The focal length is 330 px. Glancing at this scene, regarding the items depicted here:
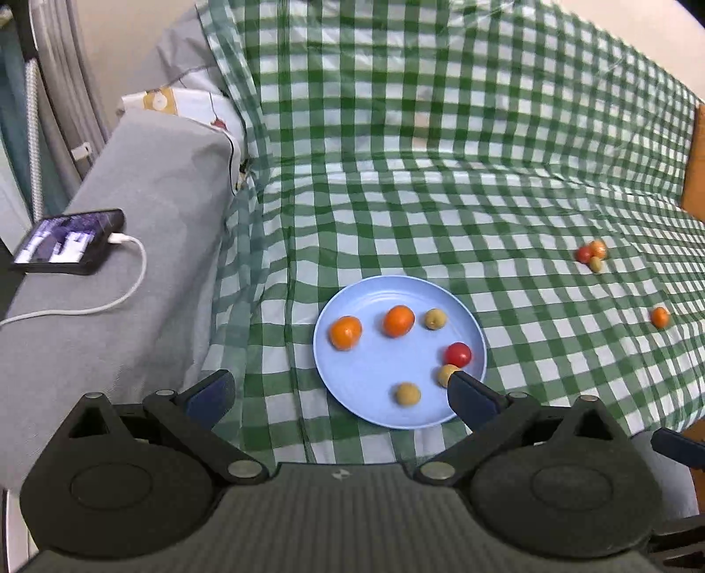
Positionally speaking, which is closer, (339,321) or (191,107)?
(339,321)

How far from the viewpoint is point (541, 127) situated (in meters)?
0.58

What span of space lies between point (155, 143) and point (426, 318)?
0.42m

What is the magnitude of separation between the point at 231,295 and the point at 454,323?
10.79 inches

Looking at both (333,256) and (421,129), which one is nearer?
(333,256)

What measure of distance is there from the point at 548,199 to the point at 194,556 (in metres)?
0.74

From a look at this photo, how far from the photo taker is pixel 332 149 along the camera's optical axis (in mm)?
612

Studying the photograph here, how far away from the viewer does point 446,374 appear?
336mm

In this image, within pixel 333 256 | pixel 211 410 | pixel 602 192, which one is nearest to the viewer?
pixel 211 410

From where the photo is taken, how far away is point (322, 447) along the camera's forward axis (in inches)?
11.77

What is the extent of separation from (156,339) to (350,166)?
47.3 centimetres

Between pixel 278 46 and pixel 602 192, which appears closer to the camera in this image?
pixel 278 46

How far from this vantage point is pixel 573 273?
463 millimetres

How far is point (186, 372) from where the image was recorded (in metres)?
0.32

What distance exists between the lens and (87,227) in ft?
0.80

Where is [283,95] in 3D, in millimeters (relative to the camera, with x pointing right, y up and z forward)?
(-112, 368, 520)

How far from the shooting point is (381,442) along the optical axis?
0.30 metres

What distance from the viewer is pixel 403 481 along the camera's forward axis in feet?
0.18

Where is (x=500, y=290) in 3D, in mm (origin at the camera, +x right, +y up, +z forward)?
(225, 6, 435)

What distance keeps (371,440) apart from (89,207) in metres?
0.40

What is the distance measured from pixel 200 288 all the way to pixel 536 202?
0.62 meters

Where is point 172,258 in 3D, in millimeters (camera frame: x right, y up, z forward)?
(-179, 38, 310)

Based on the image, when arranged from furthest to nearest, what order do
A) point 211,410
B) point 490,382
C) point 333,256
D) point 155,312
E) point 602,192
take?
point 602,192 > point 333,256 > point 490,382 > point 155,312 > point 211,410
